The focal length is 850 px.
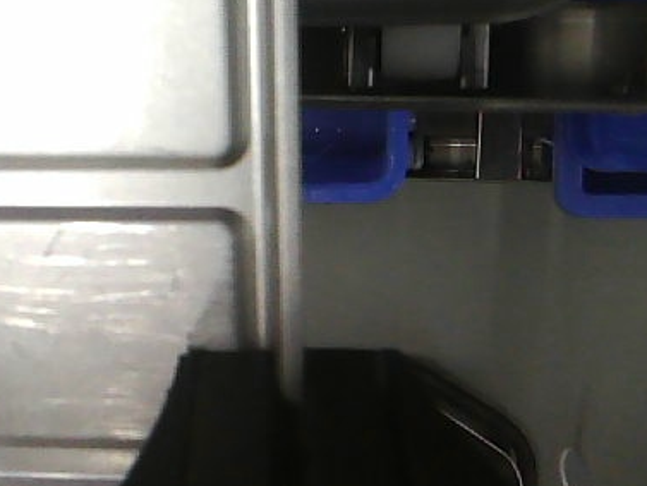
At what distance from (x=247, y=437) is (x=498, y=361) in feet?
3.164

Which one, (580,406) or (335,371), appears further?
(580,406)

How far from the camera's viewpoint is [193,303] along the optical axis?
12.9 centimetres

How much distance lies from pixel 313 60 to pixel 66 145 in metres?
0.135

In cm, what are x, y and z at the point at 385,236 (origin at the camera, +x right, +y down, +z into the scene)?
(7.3, -0.8, 101.4)

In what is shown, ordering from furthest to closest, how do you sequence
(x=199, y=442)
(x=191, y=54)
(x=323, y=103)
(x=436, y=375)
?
1. (x=436, y=375)
2. (x=323, y=103)
3. (x=191, y=54)
4. (x=199, y=442)

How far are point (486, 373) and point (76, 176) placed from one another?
0.946m

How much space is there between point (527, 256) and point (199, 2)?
910 millimetres

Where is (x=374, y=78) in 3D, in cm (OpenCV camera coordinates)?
(1.5, -4.9, 25.2)

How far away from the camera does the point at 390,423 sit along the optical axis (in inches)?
3.87

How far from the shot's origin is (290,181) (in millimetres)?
123

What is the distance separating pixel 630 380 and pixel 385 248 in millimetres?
311

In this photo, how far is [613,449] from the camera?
3.417 ft

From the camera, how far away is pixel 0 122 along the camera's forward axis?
12.3cm

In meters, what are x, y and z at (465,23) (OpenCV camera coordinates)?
(0.040, -0.062, 0.240)

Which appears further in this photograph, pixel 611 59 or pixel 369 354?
pixel 611 59

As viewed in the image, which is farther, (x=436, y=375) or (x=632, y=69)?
(x=436, y=375)

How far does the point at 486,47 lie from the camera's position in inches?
9.95

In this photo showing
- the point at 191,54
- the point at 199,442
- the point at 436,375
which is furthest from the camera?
the point at 436,375

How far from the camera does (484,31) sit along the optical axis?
0.249m

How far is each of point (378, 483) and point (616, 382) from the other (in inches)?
38.72

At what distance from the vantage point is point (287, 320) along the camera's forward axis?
0.123 meters

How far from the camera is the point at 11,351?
0.134 meters
